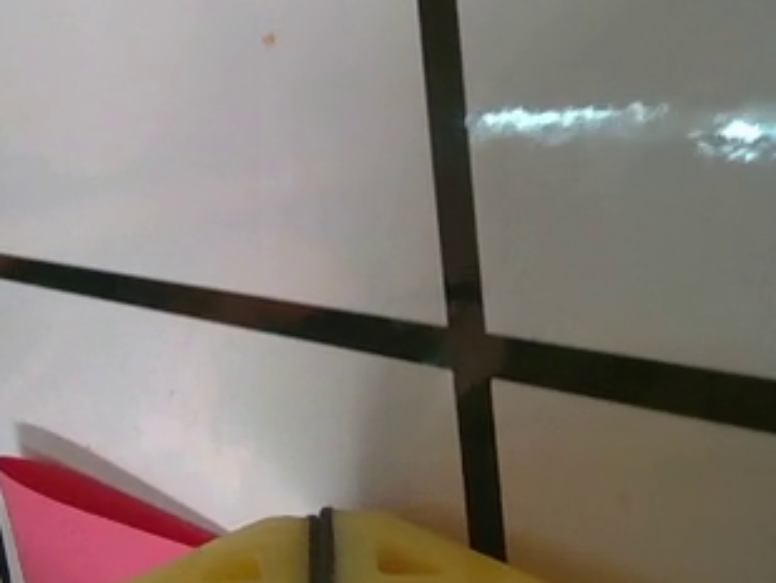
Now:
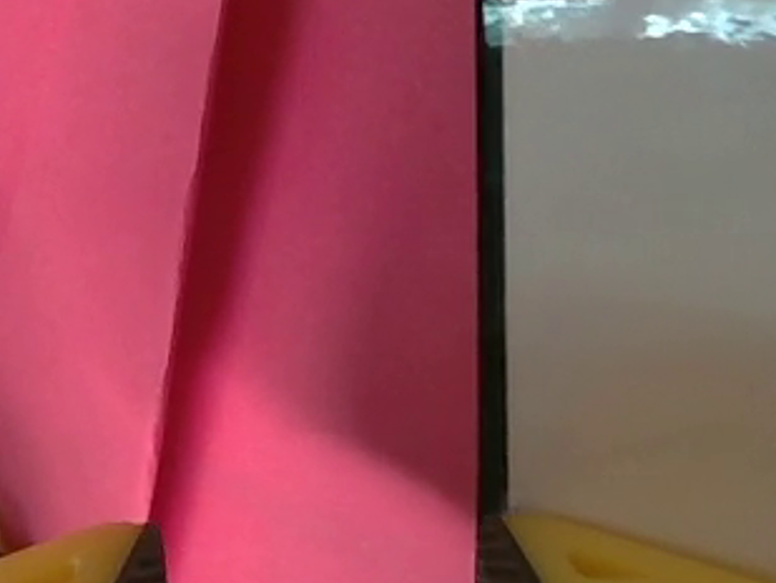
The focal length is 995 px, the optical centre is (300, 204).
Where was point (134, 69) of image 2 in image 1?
out of view
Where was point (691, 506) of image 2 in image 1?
out of view
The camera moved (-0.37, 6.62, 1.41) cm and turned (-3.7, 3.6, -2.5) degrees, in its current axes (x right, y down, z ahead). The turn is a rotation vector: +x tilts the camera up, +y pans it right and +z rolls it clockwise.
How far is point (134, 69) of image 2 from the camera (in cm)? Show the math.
Same point in image 1: out of view, so can't triangulate
Depth ~ 10.6 cm
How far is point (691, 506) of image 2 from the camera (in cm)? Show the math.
Same point in image 1: out of view, so can't triangulate
Depth ~ 7.9 cm
